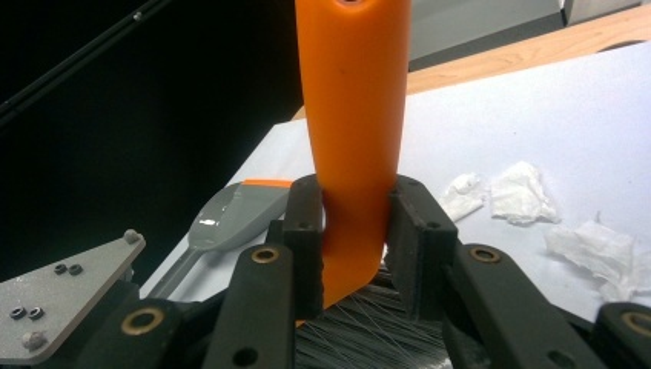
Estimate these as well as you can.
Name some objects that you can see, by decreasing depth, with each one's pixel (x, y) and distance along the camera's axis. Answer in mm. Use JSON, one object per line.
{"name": "gray spatula", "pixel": [237, 214], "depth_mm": 521}
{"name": "crumpled white tissue", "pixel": [464, 196], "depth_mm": 280}
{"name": "crumpled white tissue", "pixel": [518, 196], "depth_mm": 247}
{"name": "crumpled white tissue", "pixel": [605, 252], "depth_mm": 176}

